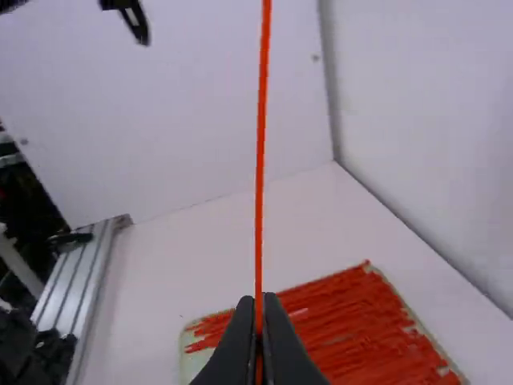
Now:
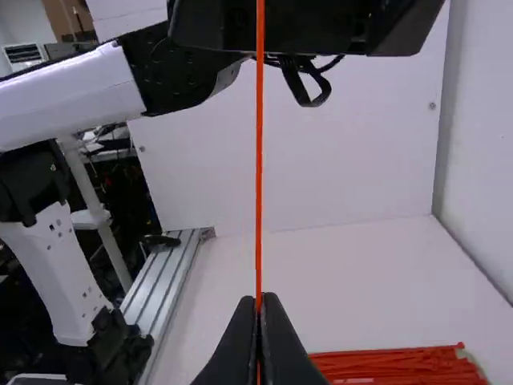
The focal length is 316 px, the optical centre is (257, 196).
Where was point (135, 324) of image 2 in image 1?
[53, 328]
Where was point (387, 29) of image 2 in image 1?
moved
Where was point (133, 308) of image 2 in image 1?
[48, 312]
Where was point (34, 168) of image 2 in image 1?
moved
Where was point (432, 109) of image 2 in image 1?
[316, 61]
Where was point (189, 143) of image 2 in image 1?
[80, 128]
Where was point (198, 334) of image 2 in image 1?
[127, 320]
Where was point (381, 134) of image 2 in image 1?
[275, 91]
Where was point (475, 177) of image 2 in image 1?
[360, 118]
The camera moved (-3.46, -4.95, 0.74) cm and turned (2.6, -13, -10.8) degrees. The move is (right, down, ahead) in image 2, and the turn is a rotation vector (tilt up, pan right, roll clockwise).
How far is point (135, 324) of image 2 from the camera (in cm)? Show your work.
In image 1: (53, 328)
Lens distortion: small
Corrected for the turn = (53, 328) rotated by (-2.6, 13, 10.8) degrees = (121, 298)
Parallax in y = 298 − 324 = -26 px
Pixels from centre = 298 − 196 = 102 px
Depth = (focal length × move down − pixels from centre × move ahead) ÷ parallax = (316 × (-4.95) − 102 × 0.74) ÷ (-26) = (-1564.2 − 75.48) ÷ (-26) = -1639.68 ÷ (-26) = 63.1 cm
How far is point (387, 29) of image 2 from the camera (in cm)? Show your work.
In image 1: it moved, so can't triangulate
Depth ≈ 10.3 cm
